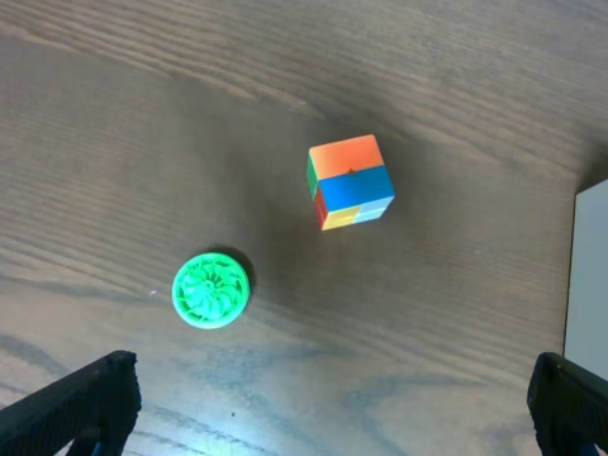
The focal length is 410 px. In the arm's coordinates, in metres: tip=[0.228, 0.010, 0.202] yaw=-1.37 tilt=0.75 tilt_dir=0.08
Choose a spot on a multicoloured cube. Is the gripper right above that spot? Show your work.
Multicoloured cube: at (348, 179)
Going straight down, the gripper lands at: (293, 357)
Gap right in the picture ≈ 0.032 m
Gap up in the picture ≈ 0.119 m
Picture right, in the arm's axes = (cos(yaw), sin(yaw)) = (cos(-1.37), sin(-1.37)) = (0.199, -0.980)
Picture up, in the arm's axes = (-sin(yaw), cos(yaw)) = (0.980, 0.199)
Move = gap right × picture right + gap up × picture up = 0.032 × (0.199, -0.980) + 0.119 × (0.980, 0.199) = (0.123, -0.008) m
Target = tip + move = (0.228, 0.010) + (0.123, -0.008) = (0.351, 0.002) m
Length of the move = √(0.123² + (-0.008)²) = 0.123 m
Lined up (within 0.02 m)? 0.123 ≥ 0.02, so no
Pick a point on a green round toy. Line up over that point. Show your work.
Green round toy: at (212, 280)
Going straight down, the gripper lands at: (293, 357)
Gap right in the picture ≈ -0.058 m
Gap up in the picture ≈ 0.051 m
Picture right, in the arm's axes = (cos(yaw), sin(yaw)) = (cos(-1.37), sin(-1.37)) = (0.199, -0.980)
Picture up, in the arm's axes = (-sin(yaw), cos(yaw)) = (0.980, 0.199)
Move = gap right × picture right + gap up × picture up = -0.058 × (0.199, -0.980) + 0.051 × (0.980, 0.199) = (0.038, 0.067) m
Target = tip + move = (0.228, 0.010) + (0.038, 0.067) = (0.266, 0.077) m
Length of the move = √(0.038² + 0.067²) = 0.077 m
Lined up before moving (within 0.02 m)? 0.077 ≥ 0.02, so no
